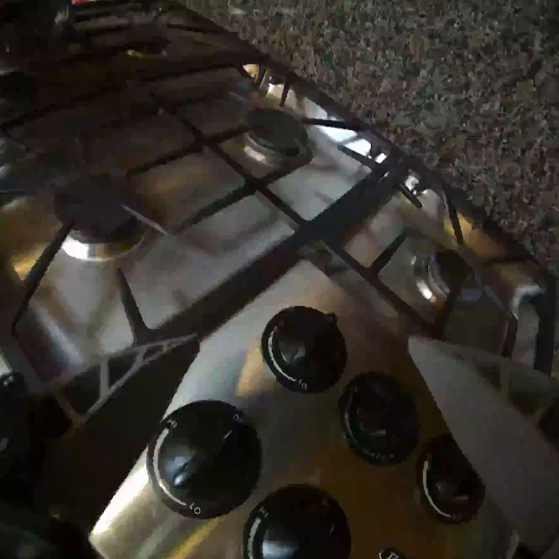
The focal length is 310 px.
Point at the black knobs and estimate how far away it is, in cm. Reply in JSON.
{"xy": [206, 457], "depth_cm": 17.1}
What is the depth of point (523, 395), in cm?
6.5
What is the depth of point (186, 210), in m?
0.260
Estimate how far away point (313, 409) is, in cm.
21.3
